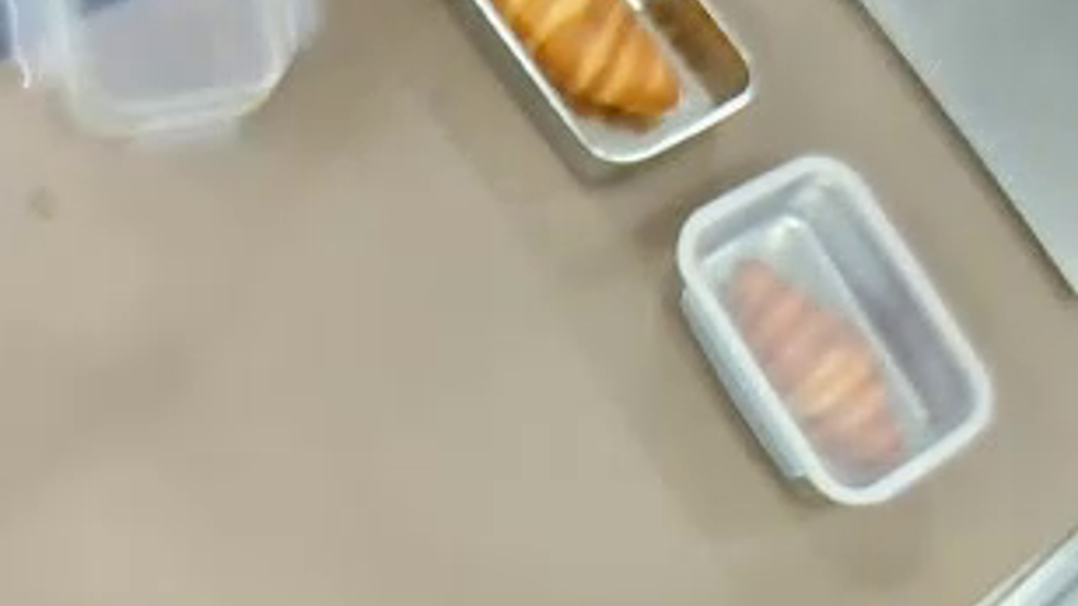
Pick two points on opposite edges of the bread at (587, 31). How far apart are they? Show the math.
Real span ≈ 6.8 cm
Edges: (539, 67), (626, 2)
Span in pixels = √((626 - 539)² + (67 - 2)²) = 109 px
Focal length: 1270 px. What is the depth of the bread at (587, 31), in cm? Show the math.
Depth = focal length × real span / span in pixels = 1270 × 6.8 / 109 = 79.2 cm
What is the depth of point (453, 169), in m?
0.751
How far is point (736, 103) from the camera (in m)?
0.737
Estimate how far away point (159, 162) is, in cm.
72.0
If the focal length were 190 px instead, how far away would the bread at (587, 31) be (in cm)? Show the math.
Depth = focal length × real span / span in pixels = 190 × 6.8 / 109 = 11.9 cm
